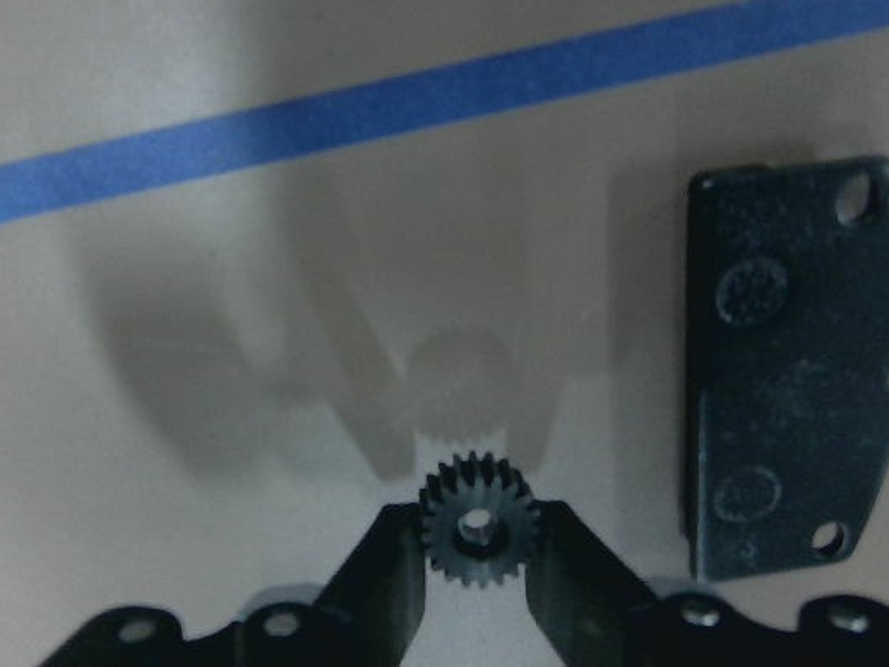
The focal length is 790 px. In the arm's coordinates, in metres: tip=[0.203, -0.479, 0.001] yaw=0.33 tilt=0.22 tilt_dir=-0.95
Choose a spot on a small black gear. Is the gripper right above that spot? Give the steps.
Small black gear: pixel (458, 537)
Spot straight below the gripper: (472, 543)
Error right in the picture ≈ -0.003 m
Error up in the picture ≈ 0.009 m
Picture right, in the arm's axes = (cos(yaw), sin(yaw)) = (cos(0.33), sin(0.33)) = (0.946, 0.324)
Picture up, in the arm's axes = (-sin(yaw), cos(yaw)) = (-0.324, 0.946)
Move = error right × picture right + error up × picture up = -0.003 × (0.946, 0.324) + 0.009 × (-0.324, 0.946) = (-0.006, 0.008) m
Goal = tip + move = (0.203, -0.479) + (-0.006, 0.008) = (0.197, -0.471) m
Distance to move = √((-0.006)² + 0.008²) = 0.010 m
Lined up (within 0.02 m)? 0.010 < 0.02, so yes
